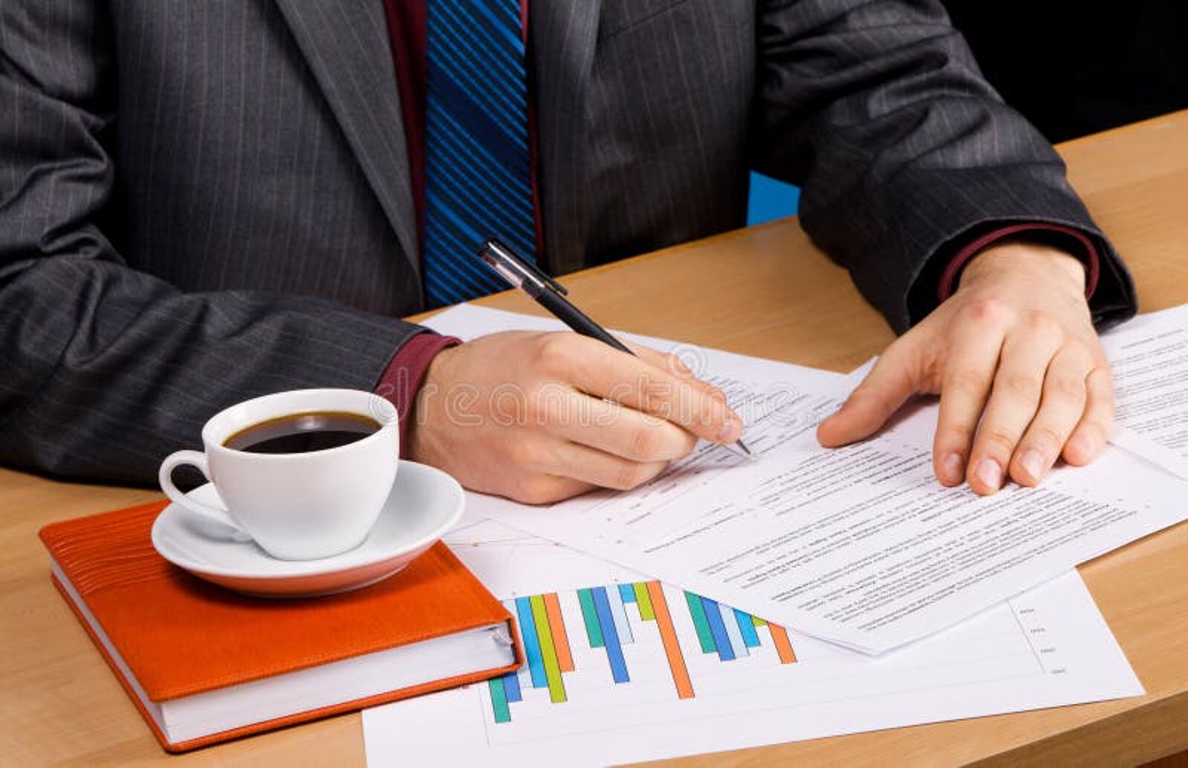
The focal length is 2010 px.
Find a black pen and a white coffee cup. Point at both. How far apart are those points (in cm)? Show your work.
Black pen: pixel (556, 303), depth ≈ 96.5 cm
White coffee cup: pixel (296, 482), depth ≈ 80.3 cm
Difference across the image ≈ 12.7 cm
Depth difference = 96.5 - 80.3 = 16.2 cm
Distance = sqrt(difference across the image^2 + depth difference^2) = sqrt(12.7^2 + 16.2^2) = 20.6 cm
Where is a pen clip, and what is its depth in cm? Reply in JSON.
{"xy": [516, 266], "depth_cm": 96.1}
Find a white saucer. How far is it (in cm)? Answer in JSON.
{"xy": [325, 575], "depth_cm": 80.8}
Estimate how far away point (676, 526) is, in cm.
88.9
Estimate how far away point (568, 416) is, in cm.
91.7
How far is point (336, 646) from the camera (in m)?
0.784
